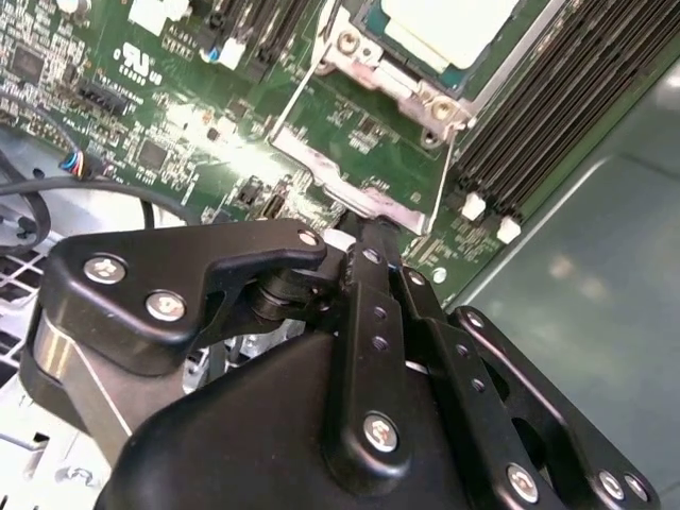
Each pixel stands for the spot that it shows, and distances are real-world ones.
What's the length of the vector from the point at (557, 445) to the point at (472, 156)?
0.127 m
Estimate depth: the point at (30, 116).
0.182 m
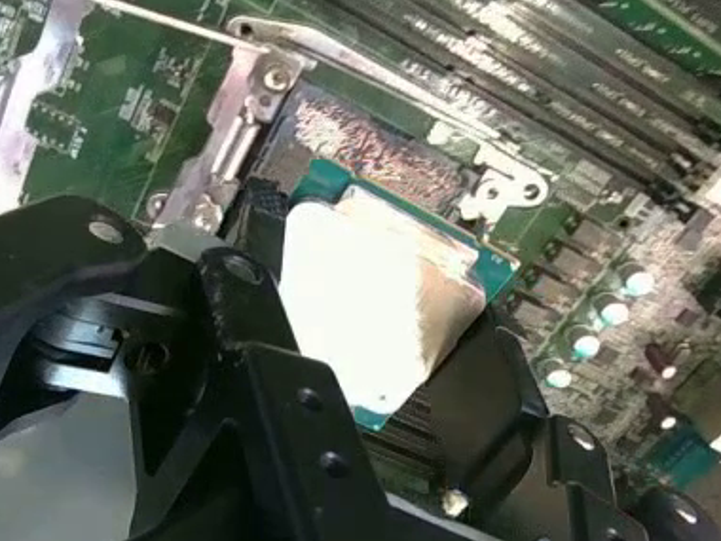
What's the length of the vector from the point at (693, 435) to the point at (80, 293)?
0.240 m
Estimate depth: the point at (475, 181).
0.223 m
